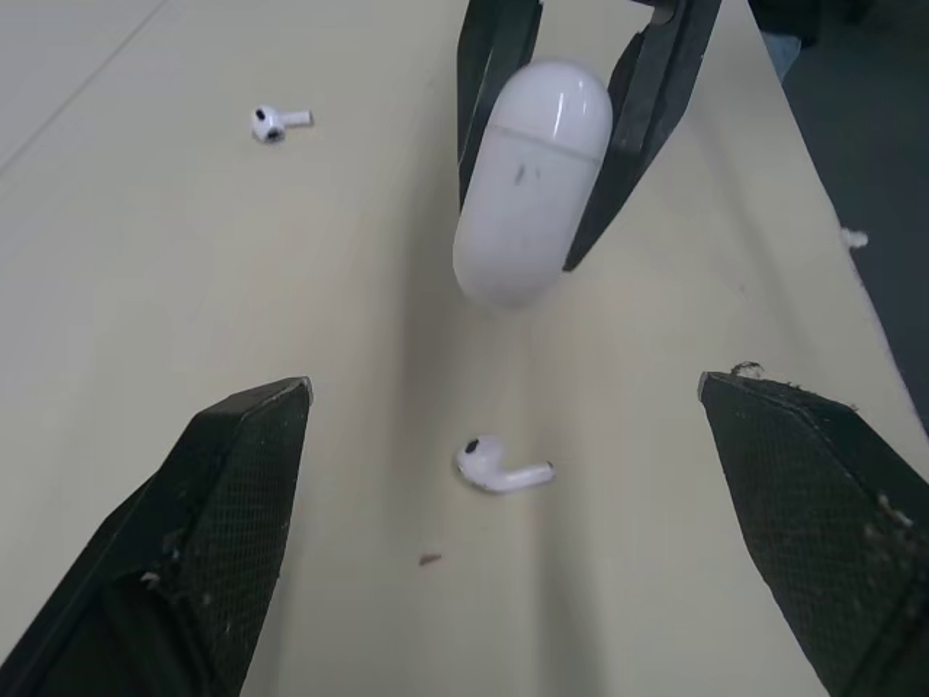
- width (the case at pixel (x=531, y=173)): 0.7 in
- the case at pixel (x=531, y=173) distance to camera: 3.5 in
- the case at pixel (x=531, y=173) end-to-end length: 1.6 in
